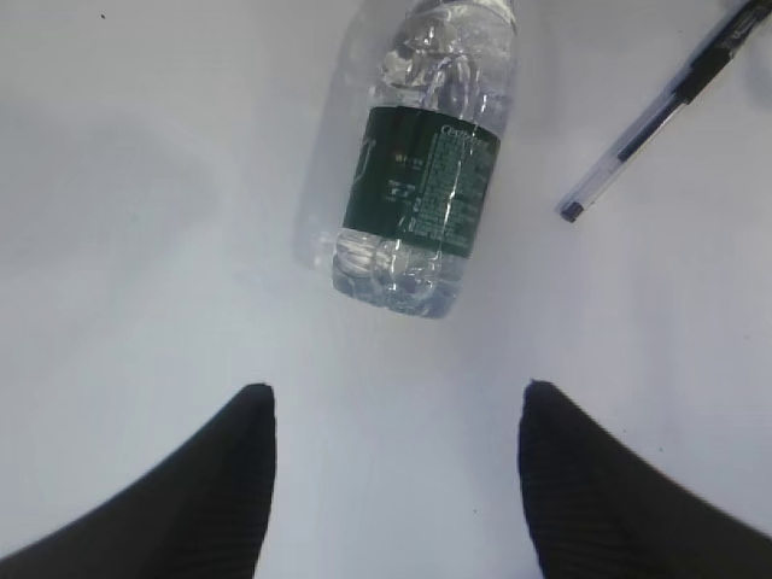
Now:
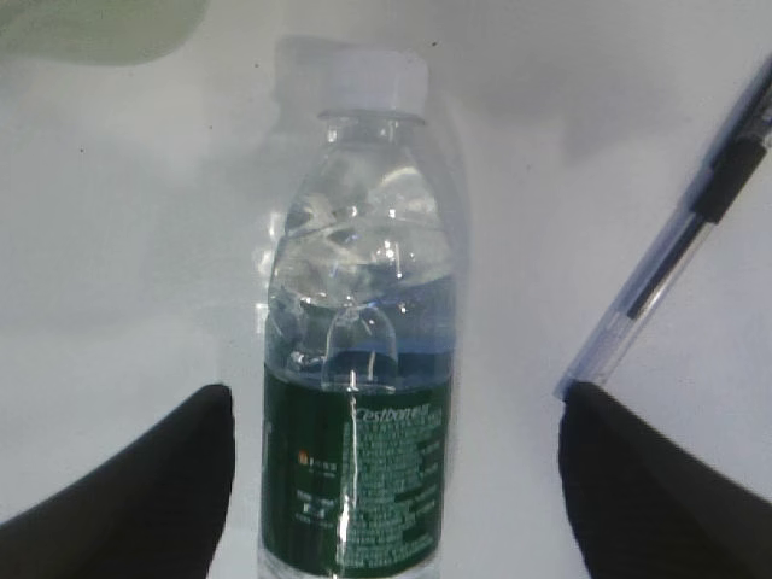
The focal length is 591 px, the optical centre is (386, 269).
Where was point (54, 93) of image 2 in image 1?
out of view
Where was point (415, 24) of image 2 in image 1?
out of view
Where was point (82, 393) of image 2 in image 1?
[212, 132]
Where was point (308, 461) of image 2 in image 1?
[402, 158]
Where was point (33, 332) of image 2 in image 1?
[187, 76]
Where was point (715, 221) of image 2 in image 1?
[688, 101]
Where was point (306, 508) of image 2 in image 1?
[394, 191]
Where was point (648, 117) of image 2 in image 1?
[655, 22]
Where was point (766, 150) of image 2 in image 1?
[730, 58]
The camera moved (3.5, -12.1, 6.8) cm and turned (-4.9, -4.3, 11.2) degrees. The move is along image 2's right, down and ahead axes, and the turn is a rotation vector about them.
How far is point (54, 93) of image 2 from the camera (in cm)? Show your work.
Match in image 1: out of view, so can't triangulate
Estimated depth ≈ 20.4 cm
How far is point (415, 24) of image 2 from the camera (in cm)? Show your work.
Match in image 1: out of view, so can't triangulate
Estimated depth ≈ 20.3 cm
